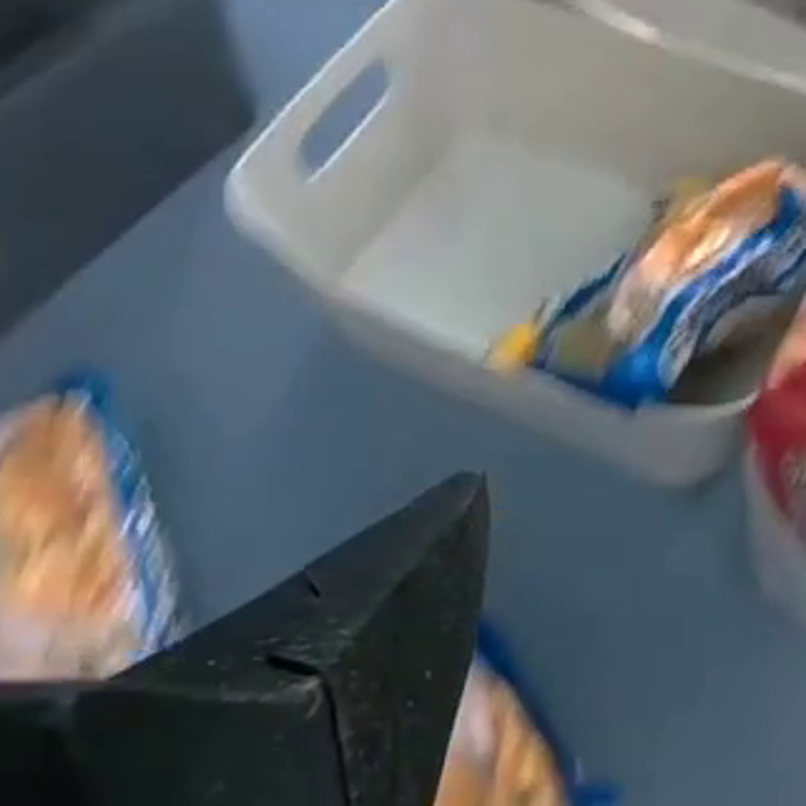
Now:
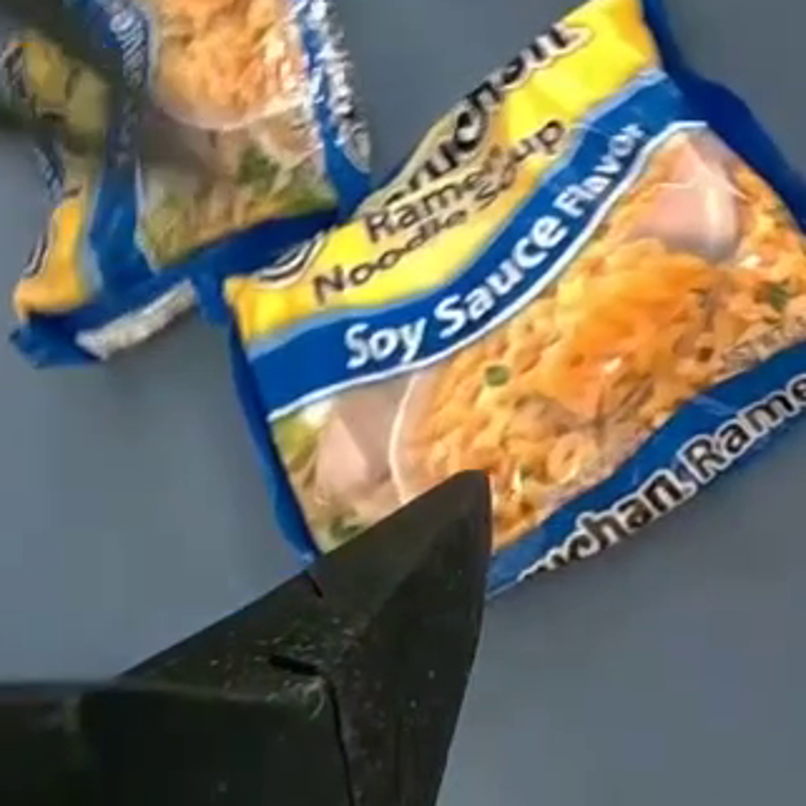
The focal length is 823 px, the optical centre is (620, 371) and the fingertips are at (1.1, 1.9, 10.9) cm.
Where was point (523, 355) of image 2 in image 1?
out of view
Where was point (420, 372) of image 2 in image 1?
out of view
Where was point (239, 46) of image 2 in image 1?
[75, 563]
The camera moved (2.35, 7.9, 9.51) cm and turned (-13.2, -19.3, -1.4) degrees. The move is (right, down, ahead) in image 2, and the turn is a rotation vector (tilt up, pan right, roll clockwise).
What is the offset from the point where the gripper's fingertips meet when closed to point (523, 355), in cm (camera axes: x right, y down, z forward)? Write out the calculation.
Match in image 1: out of view, so can't triangulate
Depth by eye ~ 16.3 cm
Right of the camera = (x - centre x) * depth / focal length = (523 - 620) * 16.3 / 823 = -1.9 cm
Down from the camera = (y - centre y) * depth / focal length = (355 - 371) * 16.3 / 823 = -0.3 cm
From the fingertips = (right, down, depth) - fingertips = (-1.9, -0.3, 16.3) - (1.1, 1.9, 10.9) = (-3.0, -2.2, 5.4) cm
Would closing now pinch that exact spot? no
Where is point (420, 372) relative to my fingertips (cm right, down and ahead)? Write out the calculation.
Match in image 1: out of view, so can't triangulate
Depth by eye ~ 17.1 cm
Right of the camera = (x - centre x) * depth / focal length = (420 - 620) * 17.1 / 823 = -4.2 cm
Down from the camera = (y - centre y) * depth / focal length = (372 - 371) * 17.1 / 823 = 0.0 cm
From the fingertips = (right, down, depth) - fingertips = (-4.2, 0.0, 17.1) - (1.1, 1.9, 10.9) = (-5.3, -1.9, 6.2) cm
Would closing now pinch that exact spot? no
